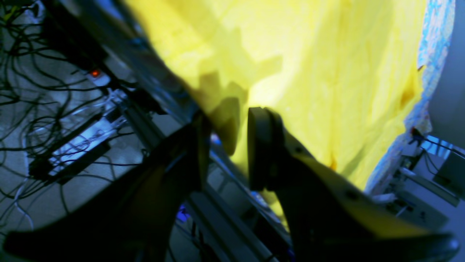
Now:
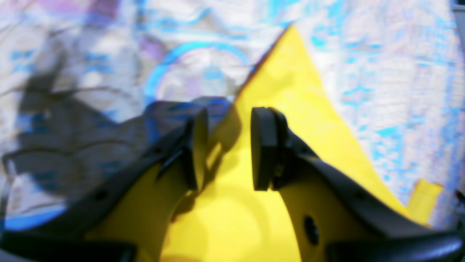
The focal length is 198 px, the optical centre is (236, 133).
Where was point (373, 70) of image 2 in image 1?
out of view
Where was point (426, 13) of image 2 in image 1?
out of view
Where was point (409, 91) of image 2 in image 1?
out of view
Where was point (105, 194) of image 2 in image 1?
on the gripper
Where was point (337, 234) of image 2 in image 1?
on the gripper
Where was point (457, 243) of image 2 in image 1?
on the gripper
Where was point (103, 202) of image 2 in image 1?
on the gripper
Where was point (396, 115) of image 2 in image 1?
out of view
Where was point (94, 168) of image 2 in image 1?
out of view
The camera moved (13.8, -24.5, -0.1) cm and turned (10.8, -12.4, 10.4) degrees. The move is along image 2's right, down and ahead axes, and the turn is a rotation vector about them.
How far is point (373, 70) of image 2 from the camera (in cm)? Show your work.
Match in image 1: out of view, so can't triangulate
Depth by eye ~ 22.3 cm
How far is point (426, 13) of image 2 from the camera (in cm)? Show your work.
Match in image 1: out of view, so can't triangulate
Depth by eye ~ 26.6 cm
